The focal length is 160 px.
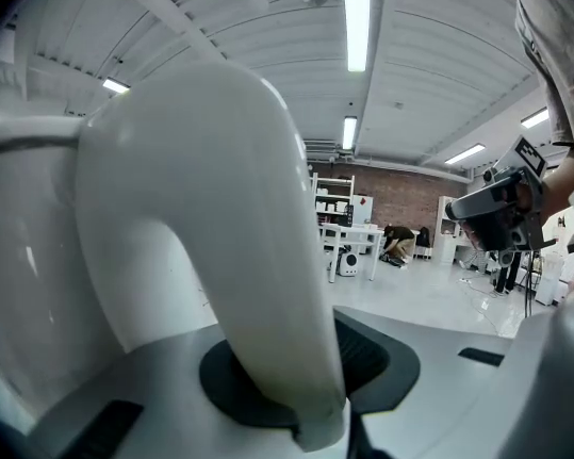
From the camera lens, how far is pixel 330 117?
107.76 inches

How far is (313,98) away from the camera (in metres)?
2.26

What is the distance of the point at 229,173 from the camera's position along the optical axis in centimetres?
5.3

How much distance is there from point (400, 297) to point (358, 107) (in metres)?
3.17

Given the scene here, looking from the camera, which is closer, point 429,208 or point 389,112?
point 389,112

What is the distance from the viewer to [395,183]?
3830 mm

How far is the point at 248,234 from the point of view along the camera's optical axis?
54 mm

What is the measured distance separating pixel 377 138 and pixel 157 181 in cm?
427.6

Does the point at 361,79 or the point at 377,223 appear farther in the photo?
the point at 377,223

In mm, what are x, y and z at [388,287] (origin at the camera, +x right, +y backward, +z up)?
(1581, -2180, -931)

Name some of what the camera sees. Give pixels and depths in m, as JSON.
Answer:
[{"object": "handle", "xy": [209, 239], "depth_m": 0.057}]

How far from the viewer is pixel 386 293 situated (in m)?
1.99

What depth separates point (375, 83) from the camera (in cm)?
143.5

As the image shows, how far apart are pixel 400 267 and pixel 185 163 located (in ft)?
12.95

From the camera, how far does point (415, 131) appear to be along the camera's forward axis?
7.718 ft

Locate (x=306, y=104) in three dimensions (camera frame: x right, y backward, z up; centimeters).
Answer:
(30.4, -247.8, 228.7)

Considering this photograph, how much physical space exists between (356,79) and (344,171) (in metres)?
2.69
